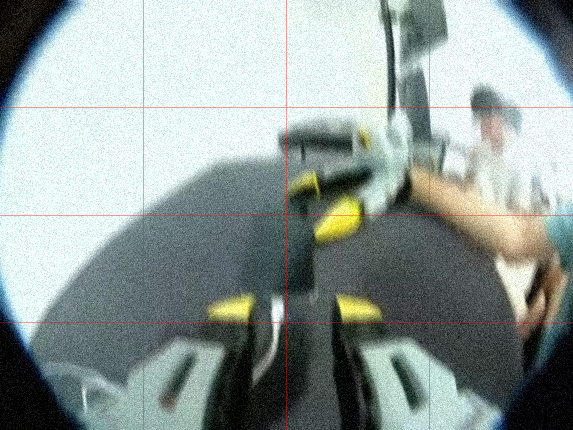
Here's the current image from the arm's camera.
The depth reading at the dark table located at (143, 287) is 0.178 m.
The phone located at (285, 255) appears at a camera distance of 0.229 m.
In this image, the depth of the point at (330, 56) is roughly 1.391 m.
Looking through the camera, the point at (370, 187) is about 0.227 m away.
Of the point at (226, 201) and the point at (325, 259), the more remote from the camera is the point at (226, 201).
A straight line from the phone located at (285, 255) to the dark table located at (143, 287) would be 0.195 m long.
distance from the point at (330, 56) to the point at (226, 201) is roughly 1.966 m
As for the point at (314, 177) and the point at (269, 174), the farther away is the point at (269, 174).
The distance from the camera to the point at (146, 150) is 0.326 m.
